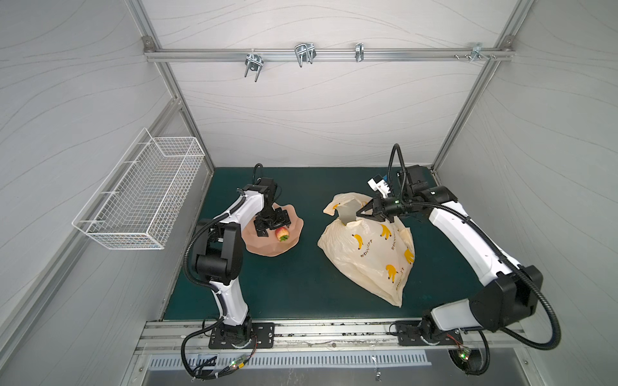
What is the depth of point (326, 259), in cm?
81.3
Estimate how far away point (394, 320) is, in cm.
79.7
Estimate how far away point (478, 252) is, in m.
0.463
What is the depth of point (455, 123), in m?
1.069
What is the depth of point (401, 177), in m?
0.650
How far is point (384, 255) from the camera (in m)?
0.792
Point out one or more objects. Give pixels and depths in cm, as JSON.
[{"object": "cream plastic banana bag", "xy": [379, 256], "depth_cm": 78.7}]
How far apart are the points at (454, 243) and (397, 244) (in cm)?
33.3
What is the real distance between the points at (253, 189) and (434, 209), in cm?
49.3
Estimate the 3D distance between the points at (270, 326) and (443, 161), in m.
1.104
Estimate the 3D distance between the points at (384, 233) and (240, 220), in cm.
47.4
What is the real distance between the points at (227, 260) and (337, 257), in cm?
37.3
